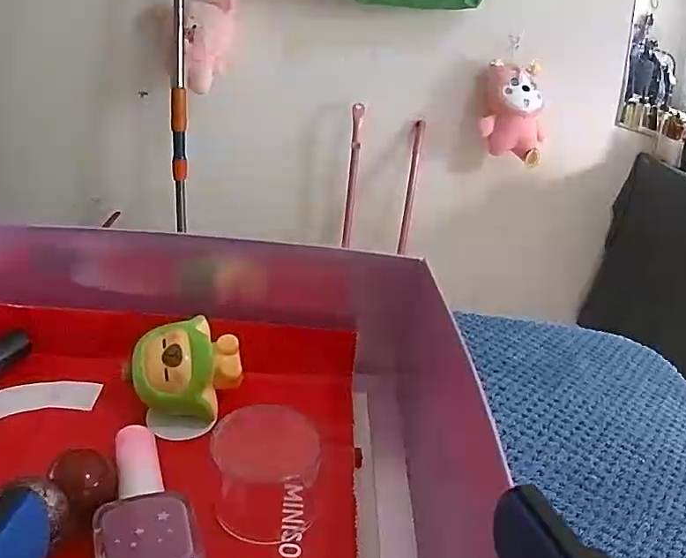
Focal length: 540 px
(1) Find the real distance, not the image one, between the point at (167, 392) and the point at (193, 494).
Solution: Roughly 4.5 cm in a straight line.
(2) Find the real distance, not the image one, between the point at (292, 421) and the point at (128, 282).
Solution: Roughly 11.5 cm in a straight line.
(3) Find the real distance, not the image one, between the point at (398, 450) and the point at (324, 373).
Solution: Roughly 5.6 cm in a straight line.
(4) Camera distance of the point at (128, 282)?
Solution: 24.6 cm.
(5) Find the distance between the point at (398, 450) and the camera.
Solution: The point at (398, 450) sits about 22.3 cm away.
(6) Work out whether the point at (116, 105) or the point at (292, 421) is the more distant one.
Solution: The point at (116, 105), by depth.
